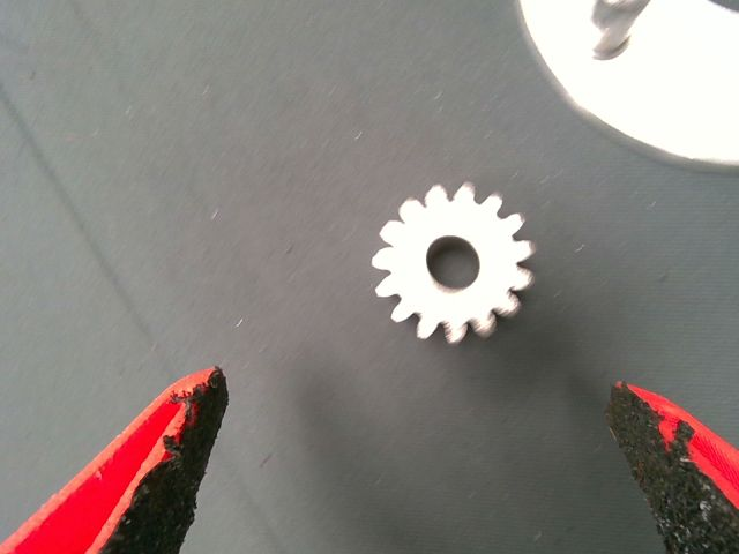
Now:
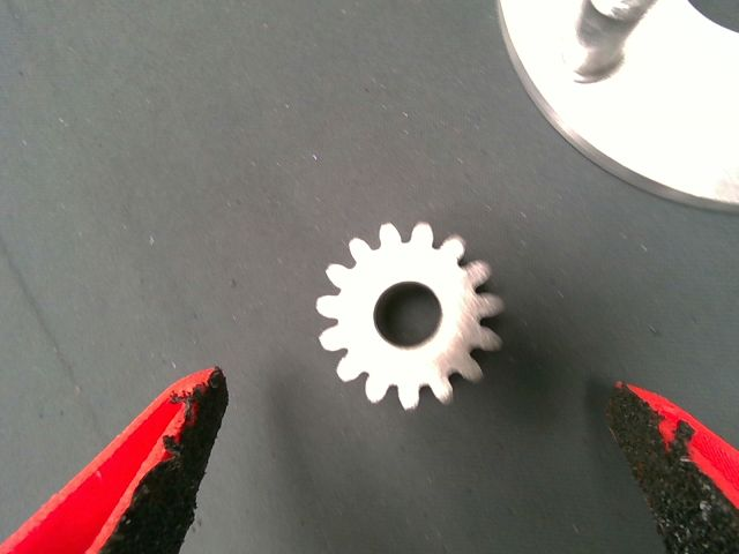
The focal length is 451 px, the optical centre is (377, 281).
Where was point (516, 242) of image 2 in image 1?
[539, 204]
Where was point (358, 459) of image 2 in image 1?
[407, 397]
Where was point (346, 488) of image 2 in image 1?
[397, 422]
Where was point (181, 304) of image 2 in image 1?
[244, 268]
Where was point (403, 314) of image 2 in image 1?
[442, 269]
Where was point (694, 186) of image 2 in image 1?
[692, 148]
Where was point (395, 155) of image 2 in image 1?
[430, 131]
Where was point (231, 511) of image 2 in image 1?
[295, 448]
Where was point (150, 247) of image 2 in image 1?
[213, 220]
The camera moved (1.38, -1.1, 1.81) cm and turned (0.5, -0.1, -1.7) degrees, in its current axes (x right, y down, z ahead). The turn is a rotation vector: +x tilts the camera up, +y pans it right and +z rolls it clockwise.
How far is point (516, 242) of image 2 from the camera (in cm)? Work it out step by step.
In image 1: (539, 204)
Lens distortion: small
Corrected for the turn = (539, 204) rotated by (-0.5, 0.1, 1.7) degrees = (542, 213)
Disparity in y = 213 - 242 = -29 px
Pixels from centre = 213 - 281 = -68 px
Depth = (focal length * move down - pixels from centre * move ahead) / disparity = (451 * (-1.1) - (-68) * 1.81) / (-29) = (-496.1 - (-123.08)) / (-29) = -373.02 / (-29) = 12.9 cm
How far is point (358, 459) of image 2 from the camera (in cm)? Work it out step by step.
In image 1: (407, 397)
Lens distortion: small
Corrected for the turn = (407, 397) rotated by (-0.5, 0.1, 1.7) degrees = (404, 402)
Disparity in y = 402 - 459 = -57 px
Pixels from centre = 402 - 281 = 121 px
Depth = (focal length * move down - pixels from centre * move ahead) / disparity = (451 * (-1.1) - 121 * 1.81) / (-57) = (-496.1 - 219.01) / (-57) = -715.11 / (-57) = 12.5 cm
